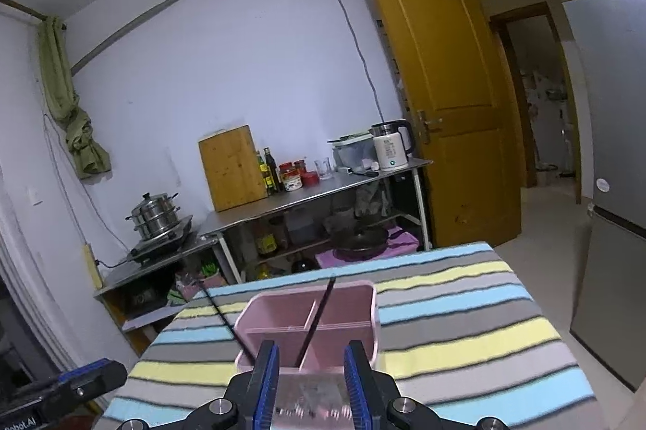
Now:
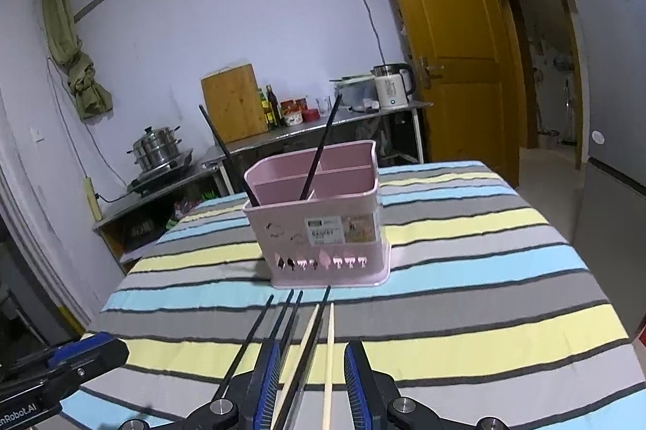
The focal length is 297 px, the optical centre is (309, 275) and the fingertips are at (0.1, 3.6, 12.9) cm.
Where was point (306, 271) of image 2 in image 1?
[305, 419]
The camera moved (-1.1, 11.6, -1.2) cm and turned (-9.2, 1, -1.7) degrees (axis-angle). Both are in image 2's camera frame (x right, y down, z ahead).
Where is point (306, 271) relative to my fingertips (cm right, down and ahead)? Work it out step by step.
In image 1: (305, 419)
Lens distortion: too large to triangulate
Depth: about 34.1 cm
Right of the camera = (x - centre x) * depth / focal length = (306 - 309) * 34.1 / 297 = -0.3 cm
Down from the camera = (y - centre y) * depth / focal length = (271 - 275) * 34.1 / 297 = -0.5 cm
From the fingertips = (right, down, depth) - fingertips = (-0.3, -0.5, 34.1) - (0.1, 3.6, 12.9) = (-0.4, -4.1, 21.2) cm
Between the fingers? no
